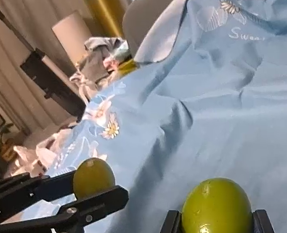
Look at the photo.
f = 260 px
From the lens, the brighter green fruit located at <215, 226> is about 9.6 centimeters away.
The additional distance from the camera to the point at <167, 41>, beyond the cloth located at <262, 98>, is 37.8 centimeters.
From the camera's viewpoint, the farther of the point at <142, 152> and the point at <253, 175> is the point at <142, 152>.
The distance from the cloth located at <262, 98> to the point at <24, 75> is 195.4 centimeters.
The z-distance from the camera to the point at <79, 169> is 20.0 centimeters.
